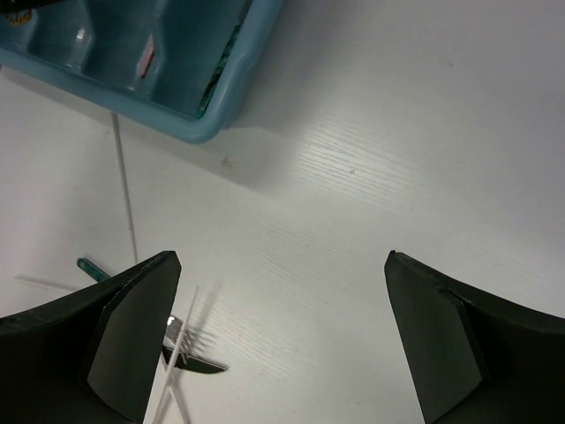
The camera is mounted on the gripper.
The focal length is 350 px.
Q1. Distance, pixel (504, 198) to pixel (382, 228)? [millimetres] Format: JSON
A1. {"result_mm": 102}

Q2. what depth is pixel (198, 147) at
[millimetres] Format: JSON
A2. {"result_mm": 407}

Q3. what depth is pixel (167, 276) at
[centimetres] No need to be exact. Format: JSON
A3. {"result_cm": 14}

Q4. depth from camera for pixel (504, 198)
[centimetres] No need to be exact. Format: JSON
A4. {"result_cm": 29}

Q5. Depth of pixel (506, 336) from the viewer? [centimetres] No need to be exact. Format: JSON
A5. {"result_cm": 7}

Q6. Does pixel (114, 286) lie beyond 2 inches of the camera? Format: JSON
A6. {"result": true}

